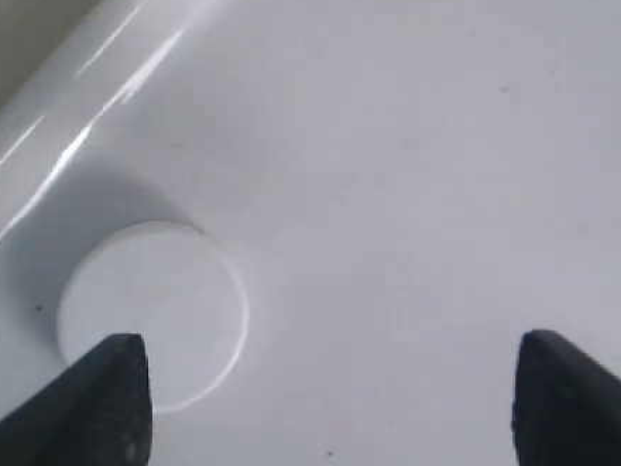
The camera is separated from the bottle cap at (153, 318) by 15 centimeters.
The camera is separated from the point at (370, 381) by 17 centimeters.
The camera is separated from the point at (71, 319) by 15 centimeters.
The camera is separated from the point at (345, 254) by 17 centimeters.
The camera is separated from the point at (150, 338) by 15 centimeters.
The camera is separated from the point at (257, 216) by 16 centimeters.
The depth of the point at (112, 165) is 16 centimeters.
